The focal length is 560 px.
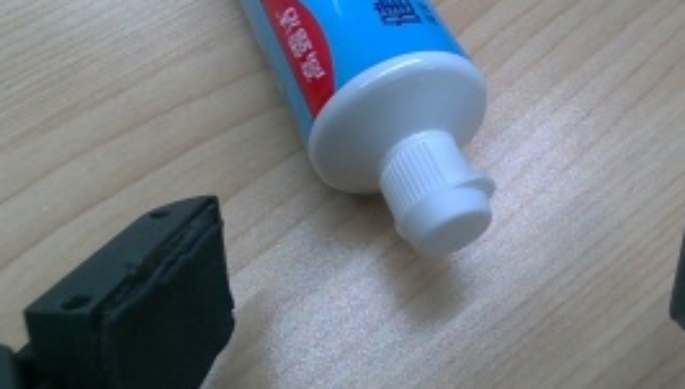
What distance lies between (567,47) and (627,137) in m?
0.031

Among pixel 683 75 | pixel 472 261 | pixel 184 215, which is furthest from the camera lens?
pixel 683 75

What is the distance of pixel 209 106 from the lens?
144mm

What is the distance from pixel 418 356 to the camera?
4.37 inches

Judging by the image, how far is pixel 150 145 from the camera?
0.140 m

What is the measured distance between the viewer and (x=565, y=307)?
11.4cm

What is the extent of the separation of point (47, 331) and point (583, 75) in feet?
0.436

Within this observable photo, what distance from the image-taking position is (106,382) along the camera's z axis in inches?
2.62

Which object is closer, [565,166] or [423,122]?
[423,122]

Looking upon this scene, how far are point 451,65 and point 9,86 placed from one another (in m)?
0.112

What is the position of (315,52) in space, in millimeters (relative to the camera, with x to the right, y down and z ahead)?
(-5, -26, 108)

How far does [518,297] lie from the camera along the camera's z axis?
0.116m

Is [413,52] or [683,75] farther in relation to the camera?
[683,75]

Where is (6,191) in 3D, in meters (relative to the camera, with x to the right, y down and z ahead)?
(-0.074, 0.000, 0.135)

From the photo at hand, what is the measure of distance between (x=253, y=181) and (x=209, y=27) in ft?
0.164

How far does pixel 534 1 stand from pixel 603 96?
0.121 ft

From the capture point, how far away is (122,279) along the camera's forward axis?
0.237ft

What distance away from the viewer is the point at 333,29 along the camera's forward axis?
107 millimetres

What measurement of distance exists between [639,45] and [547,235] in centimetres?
6.8

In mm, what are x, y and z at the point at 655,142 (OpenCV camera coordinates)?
(79, -13, 133)

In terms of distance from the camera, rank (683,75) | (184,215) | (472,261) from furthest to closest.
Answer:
(683,75), (472,261), (184,215)

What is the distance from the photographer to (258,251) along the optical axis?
0.409ft

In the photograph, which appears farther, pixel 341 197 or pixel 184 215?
pixel 341 197
